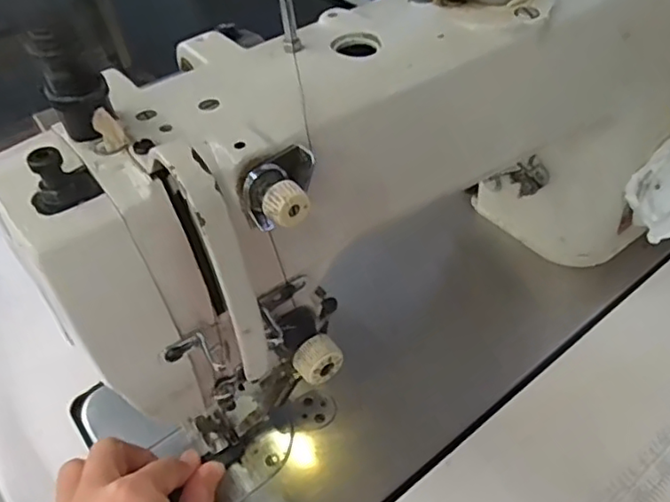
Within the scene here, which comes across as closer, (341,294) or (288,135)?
(288,135)

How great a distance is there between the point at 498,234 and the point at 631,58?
19.3 cm

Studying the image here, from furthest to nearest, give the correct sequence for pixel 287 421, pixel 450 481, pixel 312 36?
pixel 287 421 > pixel 450 481 > pixel 312 36

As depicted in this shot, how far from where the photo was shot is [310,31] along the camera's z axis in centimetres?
26.9

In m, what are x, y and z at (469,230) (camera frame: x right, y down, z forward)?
(0.108, -0.017, 0.483)

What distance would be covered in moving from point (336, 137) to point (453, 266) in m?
0.254

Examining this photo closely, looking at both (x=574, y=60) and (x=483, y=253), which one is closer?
(x=574, y=60)

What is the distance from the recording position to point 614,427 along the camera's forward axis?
36.7cm

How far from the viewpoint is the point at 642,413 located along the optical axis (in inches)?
14.60

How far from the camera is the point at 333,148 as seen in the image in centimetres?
23.6

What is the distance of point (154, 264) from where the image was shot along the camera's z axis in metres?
0.216

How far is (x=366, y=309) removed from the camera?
0.433 m

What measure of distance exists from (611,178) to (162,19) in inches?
99.04

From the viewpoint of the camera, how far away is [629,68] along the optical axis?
0.316m

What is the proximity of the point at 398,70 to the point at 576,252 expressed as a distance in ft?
0.839

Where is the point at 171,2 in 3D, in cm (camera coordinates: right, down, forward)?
(-66.0, -101.2, 251.7)

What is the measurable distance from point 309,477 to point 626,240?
0.283 m

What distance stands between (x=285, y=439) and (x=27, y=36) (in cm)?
174.6

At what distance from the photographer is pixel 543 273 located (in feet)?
1.497

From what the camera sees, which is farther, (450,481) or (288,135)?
(450,481)

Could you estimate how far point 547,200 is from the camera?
0.417m

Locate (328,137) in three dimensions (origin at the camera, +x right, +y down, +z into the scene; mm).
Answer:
(-2, -44, 234)

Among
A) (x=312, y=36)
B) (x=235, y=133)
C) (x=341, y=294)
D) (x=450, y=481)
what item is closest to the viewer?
(x=235, y=133)
